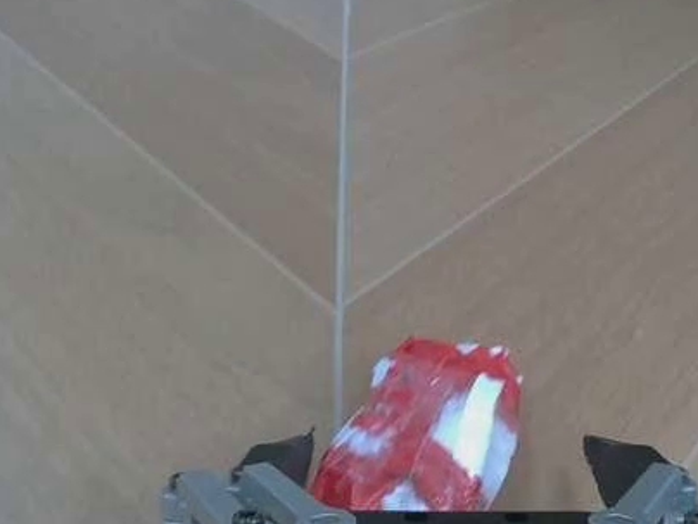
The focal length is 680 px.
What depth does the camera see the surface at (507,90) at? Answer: roughly 16.1 inches
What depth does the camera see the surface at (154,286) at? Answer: roughly 11.0 inches
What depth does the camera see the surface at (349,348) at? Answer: roughly 10.4 inches
